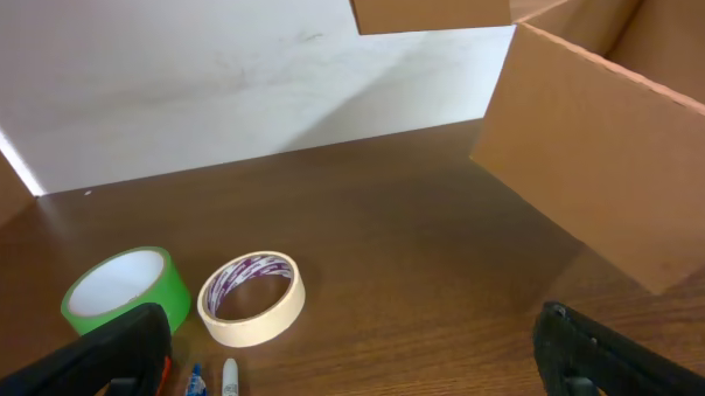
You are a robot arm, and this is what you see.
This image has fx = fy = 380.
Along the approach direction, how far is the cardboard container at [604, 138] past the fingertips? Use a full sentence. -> The remaining forward travel before the fingers are even with the cardboard container at [604, 138] is 10.5 cm.
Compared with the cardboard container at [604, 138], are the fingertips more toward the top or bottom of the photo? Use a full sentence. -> The fingertips are nearer the bottom of the photo than the cardboard container at [604, 138].
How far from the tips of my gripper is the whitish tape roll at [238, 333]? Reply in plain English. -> Straight-line range from the fingertips to the whitish tape roll at [238, 333]: 23.7 cm.
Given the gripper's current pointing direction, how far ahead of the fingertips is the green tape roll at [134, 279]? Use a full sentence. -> The gripper's remaining advance to be level with the green tape roll at [134, 279] is 21.3 cm.
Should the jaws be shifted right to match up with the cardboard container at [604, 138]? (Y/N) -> Y
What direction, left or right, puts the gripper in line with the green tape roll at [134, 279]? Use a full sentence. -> The side of the gripper that the green tape roll at [134, 279] is on is the left.
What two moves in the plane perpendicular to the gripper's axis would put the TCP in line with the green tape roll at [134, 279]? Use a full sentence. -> The alignment correction needed for the green tape roll at [134, 279] in the end effector's frame is 21.1 cm to the left and 16.6 cm down.
